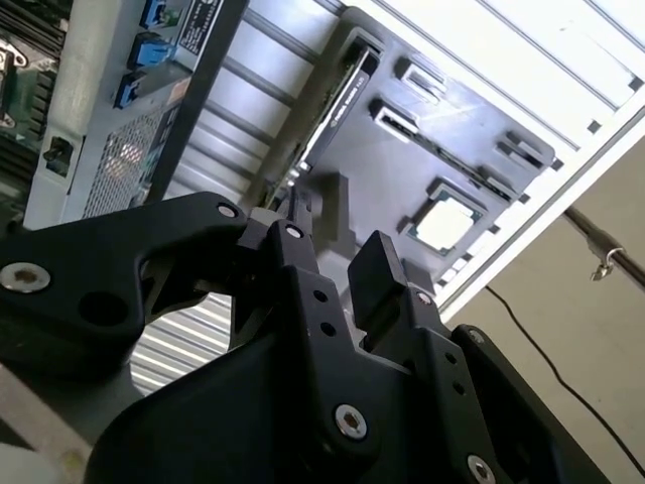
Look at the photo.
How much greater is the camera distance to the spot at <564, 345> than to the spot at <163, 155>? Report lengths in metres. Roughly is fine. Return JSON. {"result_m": 1.26}
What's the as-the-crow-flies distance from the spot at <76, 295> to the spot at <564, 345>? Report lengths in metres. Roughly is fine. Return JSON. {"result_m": 1.89}
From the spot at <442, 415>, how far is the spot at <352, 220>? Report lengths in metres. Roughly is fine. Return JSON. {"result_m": 0.32}
